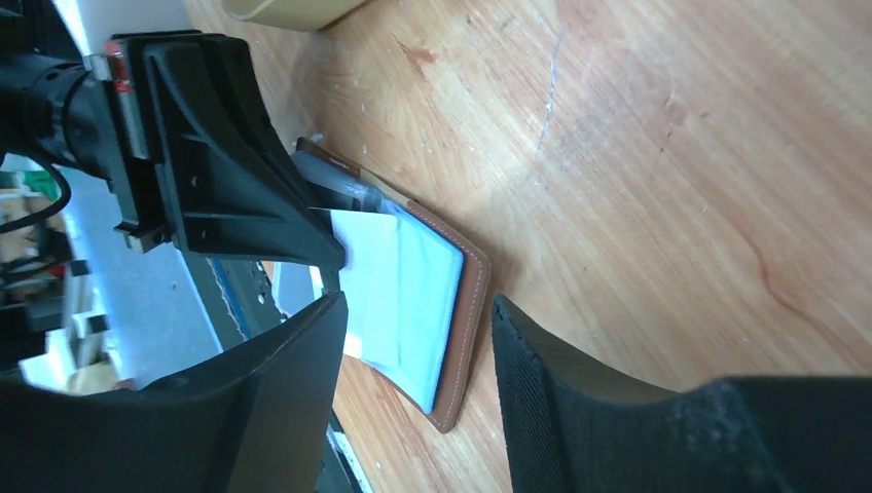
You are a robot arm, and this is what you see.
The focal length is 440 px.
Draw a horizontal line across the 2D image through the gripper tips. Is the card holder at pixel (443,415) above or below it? below
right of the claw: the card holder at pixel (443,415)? yes
